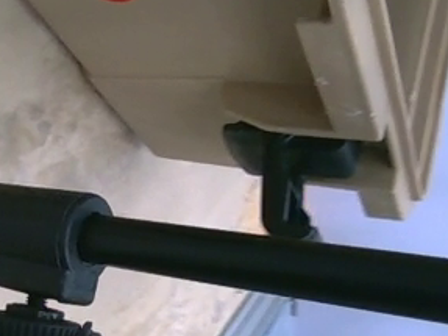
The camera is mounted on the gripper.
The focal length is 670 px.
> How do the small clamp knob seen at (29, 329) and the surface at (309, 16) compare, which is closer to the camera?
the small clamp knob seen at (29, 329)
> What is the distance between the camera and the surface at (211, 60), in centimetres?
33.4 cm
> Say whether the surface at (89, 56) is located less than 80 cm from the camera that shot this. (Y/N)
Y
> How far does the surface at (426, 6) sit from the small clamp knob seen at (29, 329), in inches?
15.4 in
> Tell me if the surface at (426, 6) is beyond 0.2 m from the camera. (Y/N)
Y
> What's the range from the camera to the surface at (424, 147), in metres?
0.428 m
